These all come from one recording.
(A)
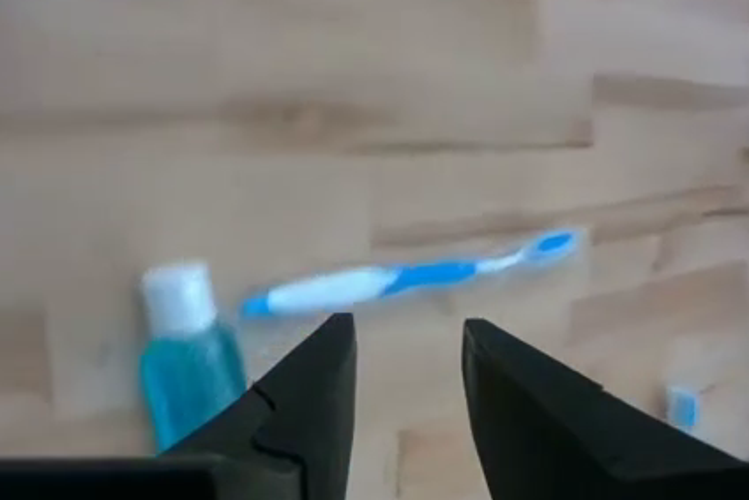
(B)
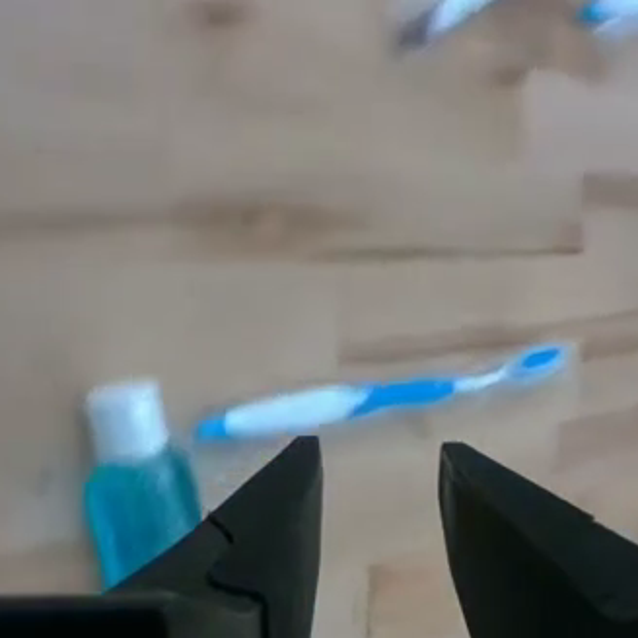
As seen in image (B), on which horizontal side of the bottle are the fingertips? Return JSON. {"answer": "right"}
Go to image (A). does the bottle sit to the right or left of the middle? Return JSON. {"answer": "left"}
